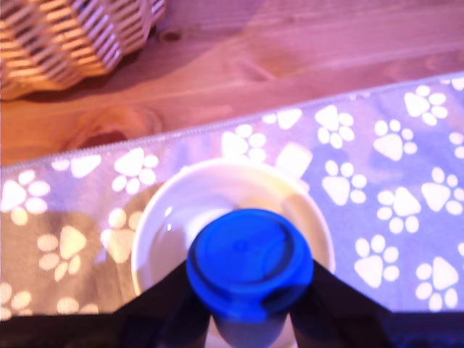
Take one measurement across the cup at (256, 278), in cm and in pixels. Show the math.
Real size: about 3.4 cm
Opposite edges: (220, 217), (283, 322)
Size in pixels = sqrt((283 - 220)^2 + (322 - 217)^2) = 122 px
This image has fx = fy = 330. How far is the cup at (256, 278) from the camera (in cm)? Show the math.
Distance = focal length * real size / size in pixels = 330 * 3.4 / 122 = 9.2 cm
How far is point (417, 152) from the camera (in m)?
0.235
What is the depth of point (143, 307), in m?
0.079
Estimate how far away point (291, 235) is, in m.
0.093
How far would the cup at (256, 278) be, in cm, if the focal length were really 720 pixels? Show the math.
Distance = focal length * real size / size in pixels = 720 * 3.4 / 122 = 20.1 cm
